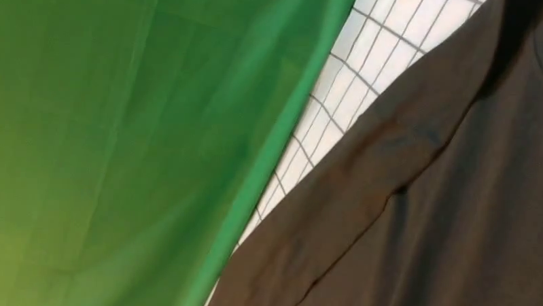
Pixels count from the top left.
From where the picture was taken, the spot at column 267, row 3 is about 61.4 centimetres away.
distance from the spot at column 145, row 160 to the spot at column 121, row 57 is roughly 11.0 centimetres
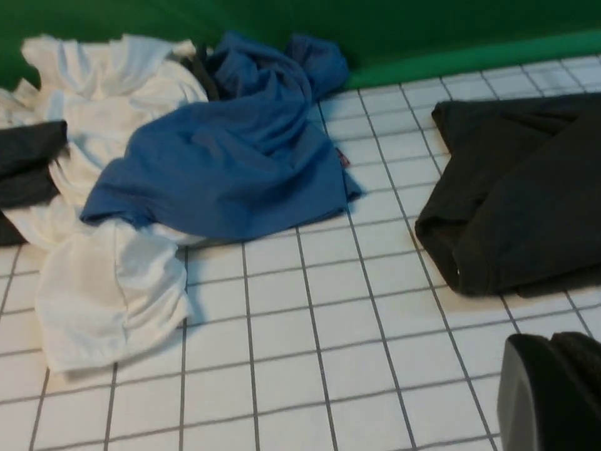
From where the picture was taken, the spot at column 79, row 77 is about 58.1 centimetres away.
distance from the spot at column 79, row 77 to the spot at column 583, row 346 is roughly 57.6 centimetres
